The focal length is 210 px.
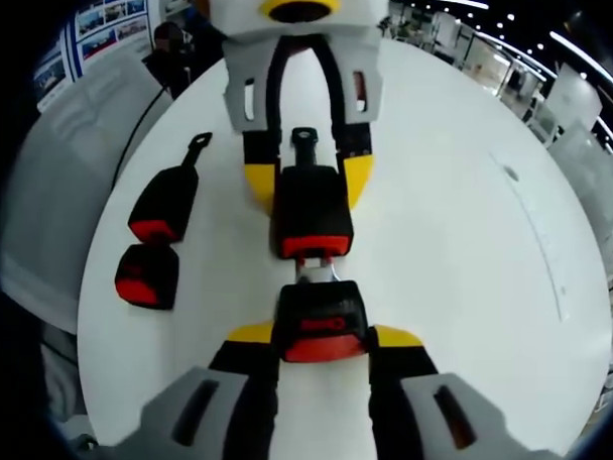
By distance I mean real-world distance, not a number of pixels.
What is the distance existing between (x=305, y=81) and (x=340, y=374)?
0.433 m

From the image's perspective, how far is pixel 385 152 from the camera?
217 millimetres

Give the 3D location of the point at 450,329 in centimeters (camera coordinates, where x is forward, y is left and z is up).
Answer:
(12.1, -10.7, -7.5)

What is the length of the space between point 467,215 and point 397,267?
0.110m

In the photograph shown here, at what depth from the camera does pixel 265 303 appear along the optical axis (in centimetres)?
13.5

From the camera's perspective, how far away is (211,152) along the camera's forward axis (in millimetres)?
216

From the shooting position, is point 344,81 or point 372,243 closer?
point 344,81

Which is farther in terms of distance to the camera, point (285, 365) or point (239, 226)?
point (239, 226)

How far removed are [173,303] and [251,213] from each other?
96mm

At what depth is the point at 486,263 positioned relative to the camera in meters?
0.147

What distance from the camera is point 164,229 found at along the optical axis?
0.450ft

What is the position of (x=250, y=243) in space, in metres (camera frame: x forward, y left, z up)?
(0.158, 0.042, -0.010)

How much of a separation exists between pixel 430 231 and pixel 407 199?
3.8 cm

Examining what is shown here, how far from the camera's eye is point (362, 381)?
107mm

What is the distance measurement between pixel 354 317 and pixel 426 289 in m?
0.073

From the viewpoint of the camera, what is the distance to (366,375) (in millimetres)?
109

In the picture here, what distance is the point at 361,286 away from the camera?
0.463 ft

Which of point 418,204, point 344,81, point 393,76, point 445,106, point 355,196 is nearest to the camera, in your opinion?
point 344,81

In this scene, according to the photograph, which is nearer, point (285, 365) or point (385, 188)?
point (285, 365)

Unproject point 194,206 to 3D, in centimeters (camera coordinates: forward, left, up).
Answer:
(17.6, 10.3, 2.2)

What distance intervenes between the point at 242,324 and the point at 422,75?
0.746 meters

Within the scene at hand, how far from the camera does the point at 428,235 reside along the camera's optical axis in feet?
0.533

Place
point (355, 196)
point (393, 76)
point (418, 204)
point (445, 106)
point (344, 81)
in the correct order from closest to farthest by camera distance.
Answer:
point (344, 81) < point (355, 196) < point (418, 204) < point (445, 106) < point (393, 76)
